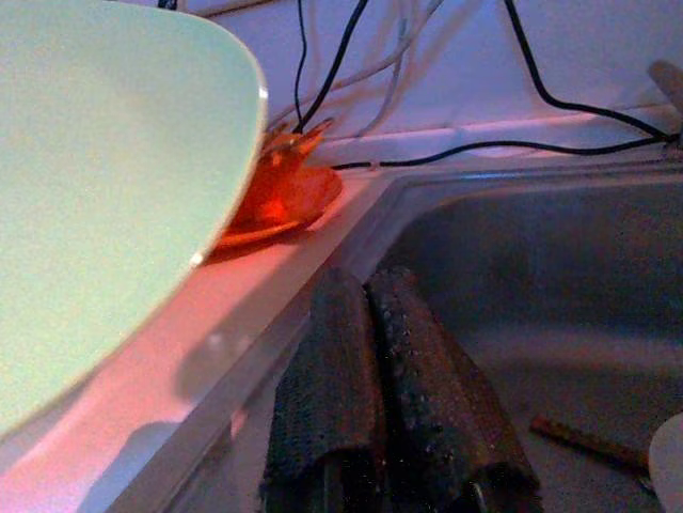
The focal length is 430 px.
Measured from the camera, the farther of point (225, 265) and the orange dish at pixel (282, 198) is the orange dish at pixel (282, 198).
Seen from the camera, point (303, 346) lies at a depth of 7.1 cm.
The distance from the camera to point (314, 218) is 35.9 cm.
The camera sees point (578, 444) at a depth of 33.4 cm.
